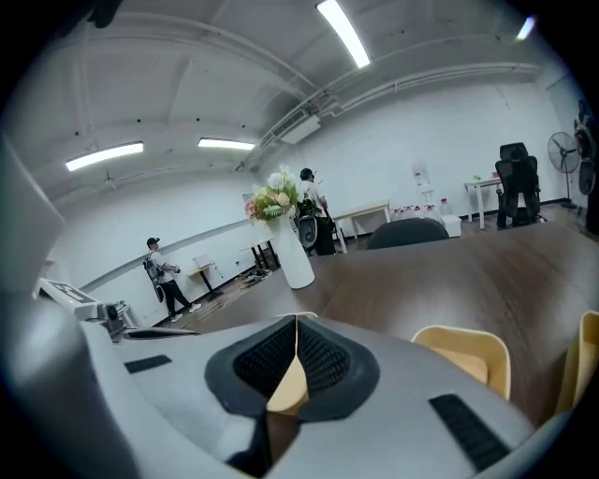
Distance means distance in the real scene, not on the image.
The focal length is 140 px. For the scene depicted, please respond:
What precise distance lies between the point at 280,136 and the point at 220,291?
3.654 metres

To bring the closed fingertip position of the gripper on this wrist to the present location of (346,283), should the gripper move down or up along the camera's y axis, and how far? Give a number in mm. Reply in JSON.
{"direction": "down", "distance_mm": 49}

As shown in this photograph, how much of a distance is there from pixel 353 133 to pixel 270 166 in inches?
99.10

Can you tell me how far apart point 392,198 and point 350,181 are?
37.70 inches

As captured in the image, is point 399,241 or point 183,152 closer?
point 399,241

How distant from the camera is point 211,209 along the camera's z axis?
3.142 meters

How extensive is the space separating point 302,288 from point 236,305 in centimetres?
25.2

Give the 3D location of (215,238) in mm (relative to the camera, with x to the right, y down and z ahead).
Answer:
(-2054, -194, 3177)

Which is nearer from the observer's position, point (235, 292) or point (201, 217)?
point (235, 292)

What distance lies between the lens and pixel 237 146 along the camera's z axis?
7.508 feet

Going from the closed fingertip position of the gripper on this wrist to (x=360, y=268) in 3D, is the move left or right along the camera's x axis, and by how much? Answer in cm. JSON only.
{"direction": "right", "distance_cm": 19.4}

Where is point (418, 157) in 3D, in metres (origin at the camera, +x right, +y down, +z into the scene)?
(2.160, -1.603, 1.863)

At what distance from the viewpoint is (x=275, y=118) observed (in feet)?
8.277

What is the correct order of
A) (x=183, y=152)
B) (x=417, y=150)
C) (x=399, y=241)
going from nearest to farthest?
(x=399, y=241)
(x=417, y=150)
(x=183, y=152)

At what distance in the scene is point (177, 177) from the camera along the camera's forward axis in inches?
100.36

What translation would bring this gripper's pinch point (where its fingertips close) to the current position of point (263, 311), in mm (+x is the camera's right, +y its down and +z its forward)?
(-96, 133, 271)

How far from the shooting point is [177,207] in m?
2.565

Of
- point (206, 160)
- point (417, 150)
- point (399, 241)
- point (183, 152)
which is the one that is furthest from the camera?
point (206, 160)

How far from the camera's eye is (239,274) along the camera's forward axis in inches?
137.89

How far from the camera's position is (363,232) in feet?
10.163

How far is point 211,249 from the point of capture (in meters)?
3.065

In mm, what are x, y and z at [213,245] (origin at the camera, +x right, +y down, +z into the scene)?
(-2070, -10, 3123)

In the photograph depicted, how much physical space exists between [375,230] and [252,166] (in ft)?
14.673

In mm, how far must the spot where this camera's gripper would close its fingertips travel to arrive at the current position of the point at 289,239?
317

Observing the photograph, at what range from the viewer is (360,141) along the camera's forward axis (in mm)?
2382

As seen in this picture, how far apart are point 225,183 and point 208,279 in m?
2.532

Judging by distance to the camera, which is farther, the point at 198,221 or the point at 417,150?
the point at 198,221
